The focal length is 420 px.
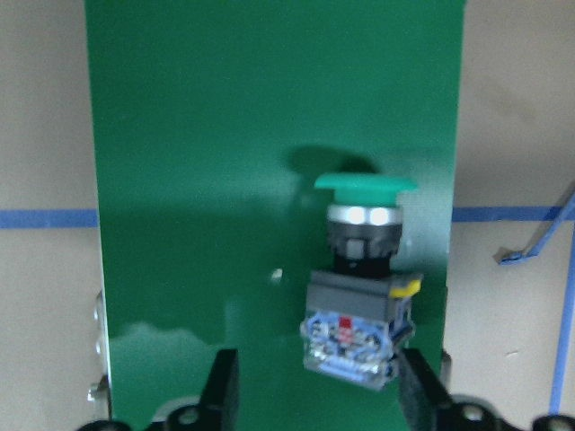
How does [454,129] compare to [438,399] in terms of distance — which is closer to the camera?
[438,399]

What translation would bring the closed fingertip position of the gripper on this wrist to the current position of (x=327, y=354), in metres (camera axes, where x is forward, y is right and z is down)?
(0.007, 0.003, -0.002)

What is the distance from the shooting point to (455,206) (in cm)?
27.0

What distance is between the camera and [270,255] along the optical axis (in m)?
0.173

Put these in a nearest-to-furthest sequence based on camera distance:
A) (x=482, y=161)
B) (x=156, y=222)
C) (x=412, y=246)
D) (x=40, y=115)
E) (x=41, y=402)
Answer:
(x=156, y=222)
(x=412, y=246)
(x=40, y=115)
(x=41, y=402)
(x=482, y=161)

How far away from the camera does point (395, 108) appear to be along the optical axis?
0.173 m

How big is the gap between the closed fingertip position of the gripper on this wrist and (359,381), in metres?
0.017

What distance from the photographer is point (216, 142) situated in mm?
161

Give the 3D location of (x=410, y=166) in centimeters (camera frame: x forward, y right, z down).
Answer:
(17.9, 5.1, -2.1)

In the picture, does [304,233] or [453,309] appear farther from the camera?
[453,309]

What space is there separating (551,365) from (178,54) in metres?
0.332

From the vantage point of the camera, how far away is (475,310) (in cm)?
28.7

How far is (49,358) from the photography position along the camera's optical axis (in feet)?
0.757

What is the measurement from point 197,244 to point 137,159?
1.56 inches

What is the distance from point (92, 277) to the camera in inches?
8.98

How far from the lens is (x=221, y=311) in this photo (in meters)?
0.173

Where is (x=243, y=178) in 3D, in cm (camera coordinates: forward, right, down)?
(16.5, -1.9, -1.5)

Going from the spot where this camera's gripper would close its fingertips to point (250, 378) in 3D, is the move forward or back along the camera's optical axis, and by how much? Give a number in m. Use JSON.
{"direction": "forward", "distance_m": 0.020}

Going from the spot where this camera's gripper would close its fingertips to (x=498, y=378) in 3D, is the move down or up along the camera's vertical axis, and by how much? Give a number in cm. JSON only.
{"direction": "down", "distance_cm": 6.0}

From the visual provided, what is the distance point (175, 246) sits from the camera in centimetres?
16.4

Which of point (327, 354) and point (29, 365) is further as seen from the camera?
point (29, 365)

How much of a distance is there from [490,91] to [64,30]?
9.67 inches

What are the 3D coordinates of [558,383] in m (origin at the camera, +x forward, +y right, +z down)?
(0.314, 0.203, 0.128)

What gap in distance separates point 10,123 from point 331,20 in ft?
0.544

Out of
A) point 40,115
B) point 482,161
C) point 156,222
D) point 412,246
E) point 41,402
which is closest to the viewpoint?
point 156,222

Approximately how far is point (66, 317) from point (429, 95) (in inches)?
8.59

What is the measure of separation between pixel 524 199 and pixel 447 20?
0.159 meters
